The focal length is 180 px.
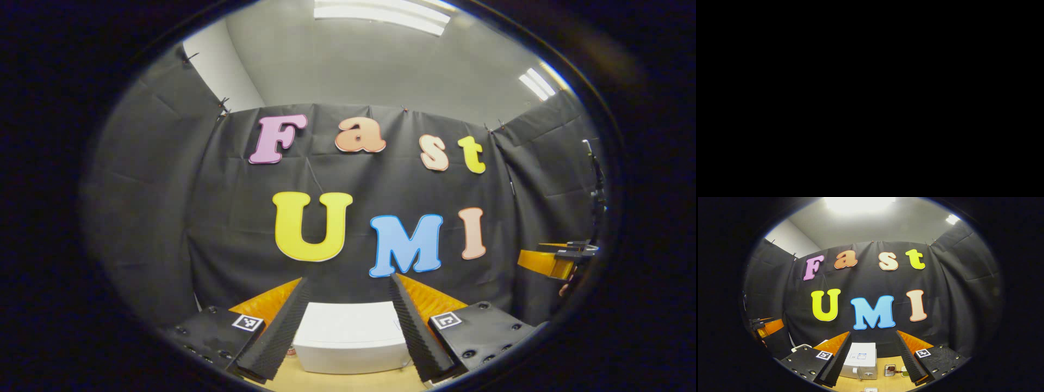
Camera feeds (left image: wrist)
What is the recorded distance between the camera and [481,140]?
93.2 centimetres

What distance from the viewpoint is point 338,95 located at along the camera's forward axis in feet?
6.585

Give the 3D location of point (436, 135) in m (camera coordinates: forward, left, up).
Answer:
(0.907, -0.550, 0.440)

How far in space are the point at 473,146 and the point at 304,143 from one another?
3.561 ft

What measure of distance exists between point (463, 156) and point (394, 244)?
0.744m

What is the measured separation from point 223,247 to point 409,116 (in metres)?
1.326

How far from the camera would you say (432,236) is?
2.405 ft

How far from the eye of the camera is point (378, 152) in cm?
83.4

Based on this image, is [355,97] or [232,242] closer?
[232,242]

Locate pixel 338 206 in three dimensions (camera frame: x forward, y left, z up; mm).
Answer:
(729, 37, -37)

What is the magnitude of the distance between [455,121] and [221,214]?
1.582 meters

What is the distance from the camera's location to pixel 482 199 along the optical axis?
0.794 m

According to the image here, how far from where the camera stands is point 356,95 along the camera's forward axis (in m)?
1.982

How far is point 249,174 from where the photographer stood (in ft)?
2.443

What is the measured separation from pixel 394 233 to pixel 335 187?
0.344 meters

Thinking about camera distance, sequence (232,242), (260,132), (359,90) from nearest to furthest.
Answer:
1. (232,242)
2. (260,132)
3. (359,90)

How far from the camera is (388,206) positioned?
755 mm

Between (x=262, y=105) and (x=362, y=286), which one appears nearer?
(x=362, y=286)

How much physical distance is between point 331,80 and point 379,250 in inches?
89.99

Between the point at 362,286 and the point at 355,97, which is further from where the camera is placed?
the point at 355,97

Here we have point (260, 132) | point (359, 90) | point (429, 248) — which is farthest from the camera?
point (359, 90)

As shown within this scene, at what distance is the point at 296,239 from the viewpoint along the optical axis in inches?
26.37

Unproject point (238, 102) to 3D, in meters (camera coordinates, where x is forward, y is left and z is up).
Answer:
(1.490, 1.341, 1.353)
